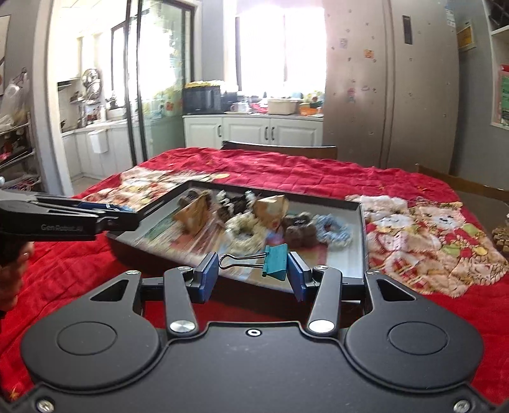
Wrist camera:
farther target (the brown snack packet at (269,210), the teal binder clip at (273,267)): the brown snack packet
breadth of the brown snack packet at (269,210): 4 centimeters
